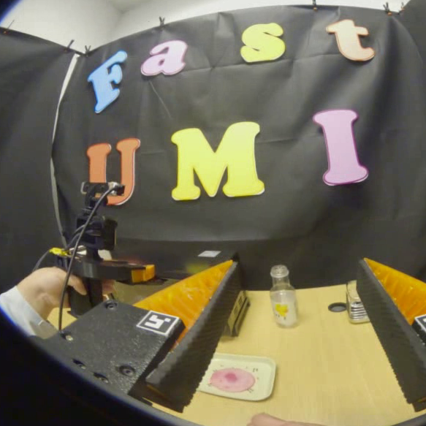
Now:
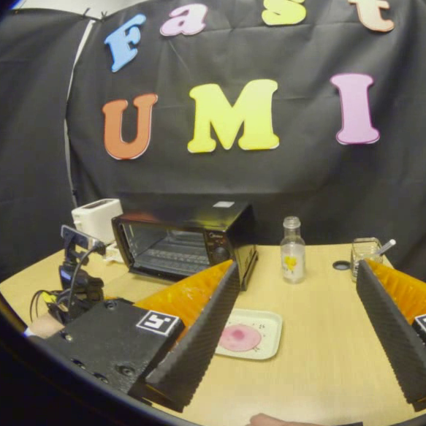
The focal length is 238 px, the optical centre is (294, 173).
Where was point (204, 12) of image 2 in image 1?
[183, 49]
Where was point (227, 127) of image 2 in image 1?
[211, 173]
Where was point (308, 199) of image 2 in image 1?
[298, 245]
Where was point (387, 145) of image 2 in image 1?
[377, 181]
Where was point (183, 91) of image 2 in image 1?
[165, 136]
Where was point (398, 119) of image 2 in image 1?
[386, 153]
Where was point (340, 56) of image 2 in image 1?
[321, 91]
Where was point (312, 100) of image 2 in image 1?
[296, 141]
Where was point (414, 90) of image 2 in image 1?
[400, 120]
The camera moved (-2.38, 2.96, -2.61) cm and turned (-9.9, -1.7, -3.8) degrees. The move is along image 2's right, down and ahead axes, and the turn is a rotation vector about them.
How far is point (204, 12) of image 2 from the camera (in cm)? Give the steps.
In image 1: (183, 49)
Lens distortion: too large to triangulate
Depth by eye: about 76.8 cm
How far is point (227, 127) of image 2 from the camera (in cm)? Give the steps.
In image 1: (211, 173)
Lens distortion: too large to triangulate
Depth by eye: about 83.4 cm
